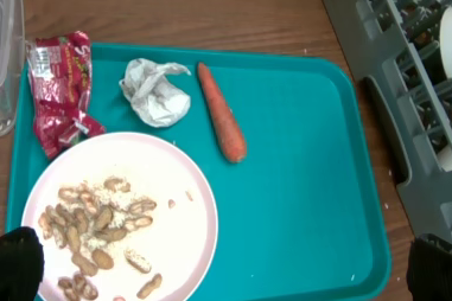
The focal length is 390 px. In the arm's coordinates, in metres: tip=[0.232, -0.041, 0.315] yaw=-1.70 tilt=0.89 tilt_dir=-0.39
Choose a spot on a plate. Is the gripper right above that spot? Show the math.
Plate: at (134, 157)
Going straight down, the gripper lands at: (125, 264)
Offset right in the image ≈ -0.002 m
Offset up in the image ≈ 0.107 m
Image right, in the arm's axes = (cos(yaw), sin(yaw)) = (cos(-1.70), sin(-1.70)) = (-0.129, -0.992)
Image up, in the arm's axes = (-sin(yaw), cos(yaw)) = (0.992, -0.129)
Move = offset right × image right + offset up × image up = -0.002 × (-0.129, -0.992) + 0.107 × (0.992, -0.129) = (0.106, -0.012) m
Goal = tip + move = (0.232, -0.041) + (0.106, -0.012) = (0.338, -0.053) m
Length of the move = √(0.106² + (-0.012)²) = 0.107 m
Lined up (within 0.02 m)? 0.107 ≥ 0.02, so no
